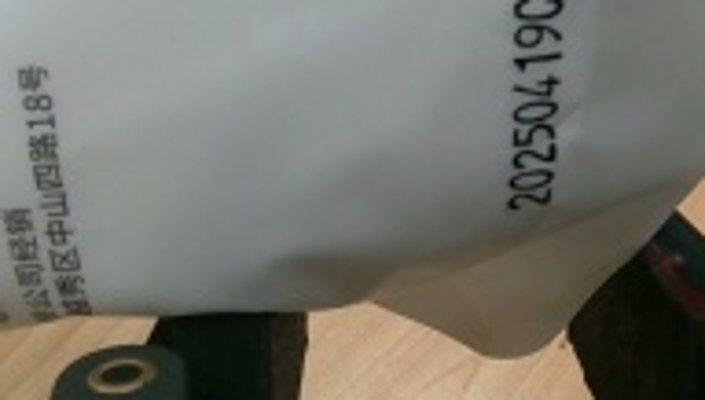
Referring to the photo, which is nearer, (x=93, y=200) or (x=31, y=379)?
(x=93, y=200)

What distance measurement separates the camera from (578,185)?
65 mm

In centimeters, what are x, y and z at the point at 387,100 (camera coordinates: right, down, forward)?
(0.3, -0.7, 6.0)

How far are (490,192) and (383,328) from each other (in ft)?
0.567

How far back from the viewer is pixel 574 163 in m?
0.064

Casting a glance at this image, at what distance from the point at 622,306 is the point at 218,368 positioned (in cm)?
4.4

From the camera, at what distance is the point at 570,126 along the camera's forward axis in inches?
2.45

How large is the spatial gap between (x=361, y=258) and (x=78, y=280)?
0.077ft

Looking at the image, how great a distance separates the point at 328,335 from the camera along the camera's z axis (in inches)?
9.13

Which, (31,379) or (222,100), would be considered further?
(31,379)

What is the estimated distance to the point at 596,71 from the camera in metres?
0.061

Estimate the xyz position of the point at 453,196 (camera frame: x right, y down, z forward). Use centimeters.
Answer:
(0.8, 0.0, 6.4)

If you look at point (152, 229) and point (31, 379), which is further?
point (31, 379)

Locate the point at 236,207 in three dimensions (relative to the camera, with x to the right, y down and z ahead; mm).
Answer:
(-9, 1, 64)

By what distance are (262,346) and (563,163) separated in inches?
1.24

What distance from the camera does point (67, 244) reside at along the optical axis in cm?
6.4

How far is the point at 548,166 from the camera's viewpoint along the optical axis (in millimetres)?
64

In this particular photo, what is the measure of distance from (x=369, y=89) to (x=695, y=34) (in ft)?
0.087

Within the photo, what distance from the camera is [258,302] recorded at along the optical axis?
0.232 ft

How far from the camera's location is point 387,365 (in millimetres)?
220

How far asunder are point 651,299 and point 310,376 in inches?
5.91
